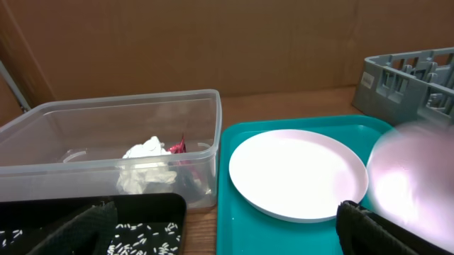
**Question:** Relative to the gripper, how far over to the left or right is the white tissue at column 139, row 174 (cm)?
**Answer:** left by 9.6

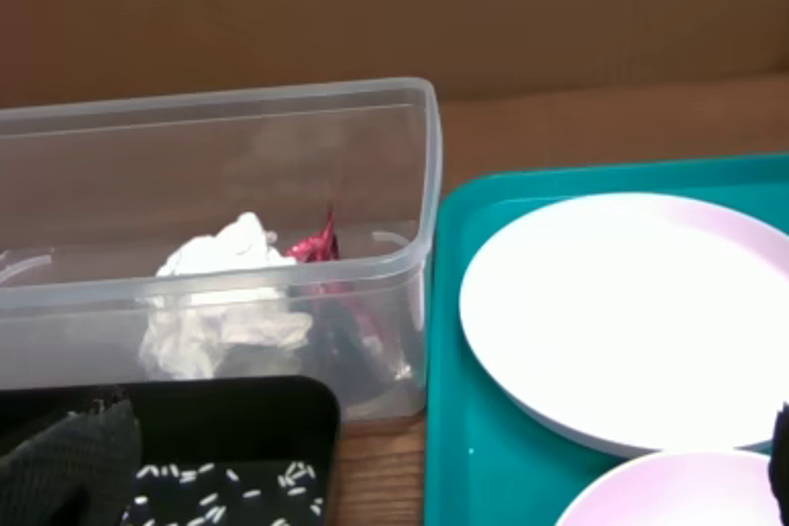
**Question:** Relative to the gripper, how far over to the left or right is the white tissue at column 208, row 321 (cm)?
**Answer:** left by 9.5

